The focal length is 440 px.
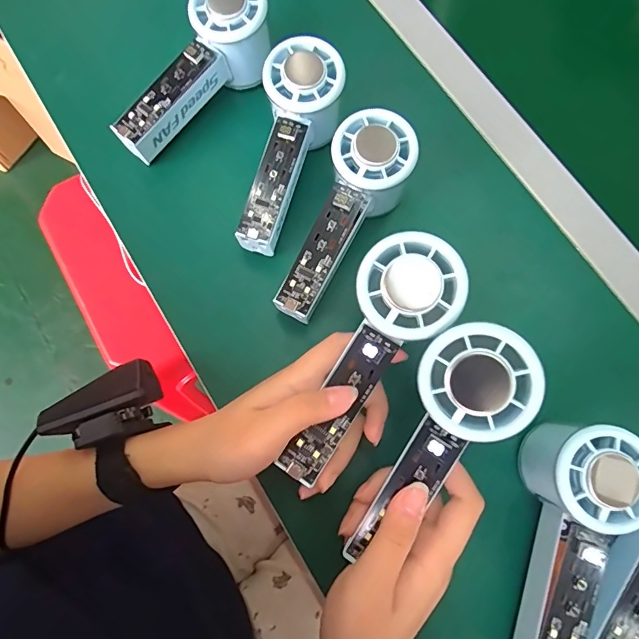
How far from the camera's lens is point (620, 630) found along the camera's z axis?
24.6 centimetres

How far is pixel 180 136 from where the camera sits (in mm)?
356

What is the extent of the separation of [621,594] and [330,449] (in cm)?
18.8

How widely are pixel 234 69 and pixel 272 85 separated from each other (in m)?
0.06

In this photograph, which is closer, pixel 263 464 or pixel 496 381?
pixel 496 381

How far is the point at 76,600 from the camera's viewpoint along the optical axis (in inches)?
13.98

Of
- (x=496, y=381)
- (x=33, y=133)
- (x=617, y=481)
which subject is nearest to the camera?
(x=496, y=381)

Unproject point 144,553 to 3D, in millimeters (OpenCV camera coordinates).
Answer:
(-157, 210, 392)

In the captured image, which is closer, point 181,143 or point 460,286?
point 460,286

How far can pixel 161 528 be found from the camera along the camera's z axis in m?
0.40

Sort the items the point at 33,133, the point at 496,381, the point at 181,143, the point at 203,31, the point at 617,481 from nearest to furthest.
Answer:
the point at 496,381 < the point at 617,481 < the point at 203,31 < the point at 181,143 < the point at 33,133

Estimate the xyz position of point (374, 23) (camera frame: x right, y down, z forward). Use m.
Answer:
(0.053, -0.282, 0.415)

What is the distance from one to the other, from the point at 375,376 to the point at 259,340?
11.4cm

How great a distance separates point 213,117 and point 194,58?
4.8 cm

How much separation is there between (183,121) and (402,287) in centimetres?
23.6

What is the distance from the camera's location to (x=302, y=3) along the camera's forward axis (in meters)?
0.41

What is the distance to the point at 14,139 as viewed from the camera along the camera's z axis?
3.563 feet

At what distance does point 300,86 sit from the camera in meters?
0.31

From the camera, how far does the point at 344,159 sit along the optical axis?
29.8 cm

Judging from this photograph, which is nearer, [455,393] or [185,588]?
[455,393]

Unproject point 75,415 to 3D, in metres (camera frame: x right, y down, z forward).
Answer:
(-0.151, 0.059, 0.271)

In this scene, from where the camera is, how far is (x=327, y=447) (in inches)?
9.66

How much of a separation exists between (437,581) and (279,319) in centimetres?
19.4
